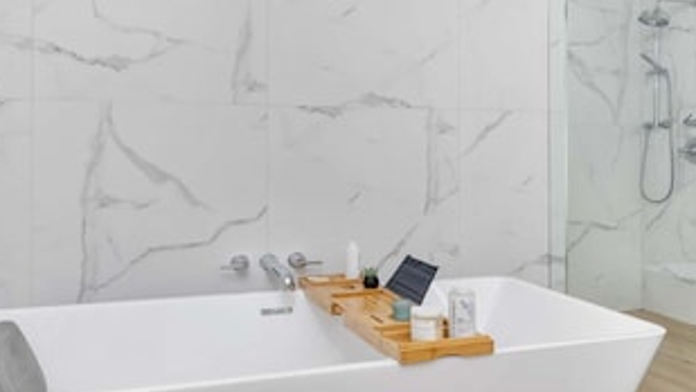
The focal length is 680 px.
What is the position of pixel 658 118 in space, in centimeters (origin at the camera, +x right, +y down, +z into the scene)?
(125, -32, 271)

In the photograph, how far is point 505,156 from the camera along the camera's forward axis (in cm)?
311

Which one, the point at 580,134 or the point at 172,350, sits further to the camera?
the point at 580,134

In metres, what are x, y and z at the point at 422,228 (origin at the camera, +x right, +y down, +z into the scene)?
(0.33, 0.14, 3.00)

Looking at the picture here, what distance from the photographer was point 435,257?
9.93ft

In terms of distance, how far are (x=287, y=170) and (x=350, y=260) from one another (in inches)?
17.7

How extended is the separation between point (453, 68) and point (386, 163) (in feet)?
1.74

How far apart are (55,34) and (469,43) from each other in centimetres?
172

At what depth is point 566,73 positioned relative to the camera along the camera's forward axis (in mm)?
3116

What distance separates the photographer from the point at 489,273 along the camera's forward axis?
3.13 metres

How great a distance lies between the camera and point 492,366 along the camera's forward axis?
6.14 ft

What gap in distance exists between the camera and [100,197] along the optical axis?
2.58 meters

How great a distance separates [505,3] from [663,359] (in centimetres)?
165

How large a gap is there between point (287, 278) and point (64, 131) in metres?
1.00

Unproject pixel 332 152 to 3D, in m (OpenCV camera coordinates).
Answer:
(-0.07, -0.19, 2.84)

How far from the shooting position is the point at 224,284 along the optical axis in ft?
9.02

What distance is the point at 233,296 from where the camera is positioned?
8.33 feet

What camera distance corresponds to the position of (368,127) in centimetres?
289

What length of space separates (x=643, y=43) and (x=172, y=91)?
6.24 feet
